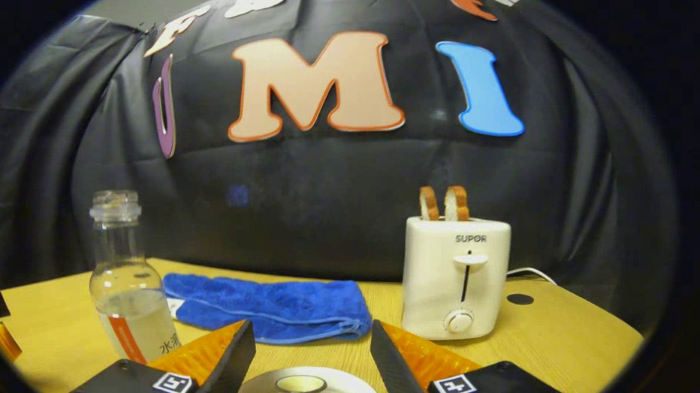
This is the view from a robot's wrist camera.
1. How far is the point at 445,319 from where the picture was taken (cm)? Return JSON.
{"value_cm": 23.0}
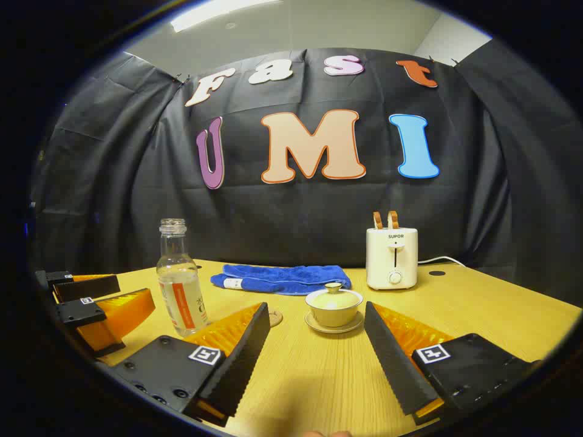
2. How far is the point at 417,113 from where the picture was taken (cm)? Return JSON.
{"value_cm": 55.5}
